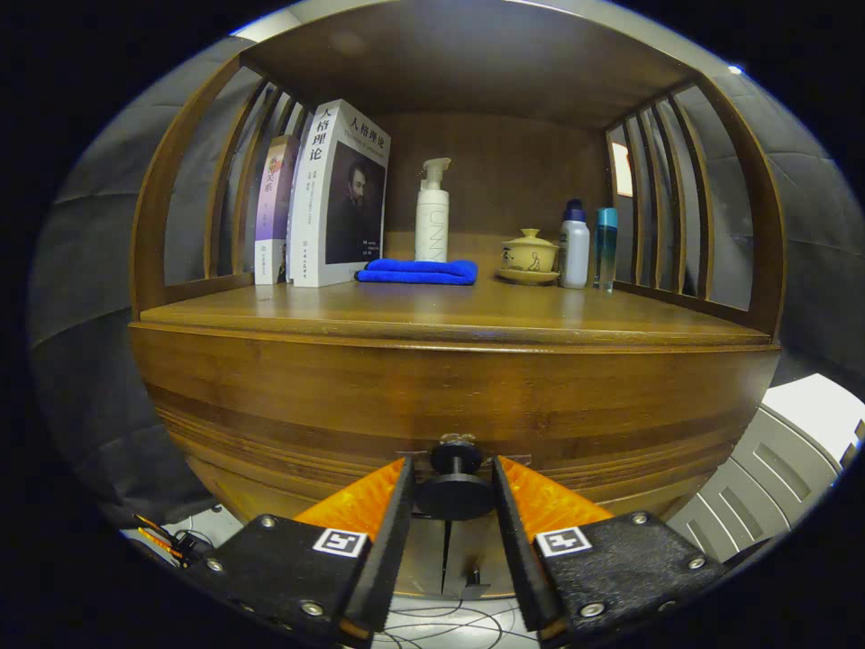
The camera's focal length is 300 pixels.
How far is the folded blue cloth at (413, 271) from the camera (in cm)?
35.3
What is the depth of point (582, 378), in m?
0.141
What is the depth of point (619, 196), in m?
0.389
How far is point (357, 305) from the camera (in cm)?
18.6
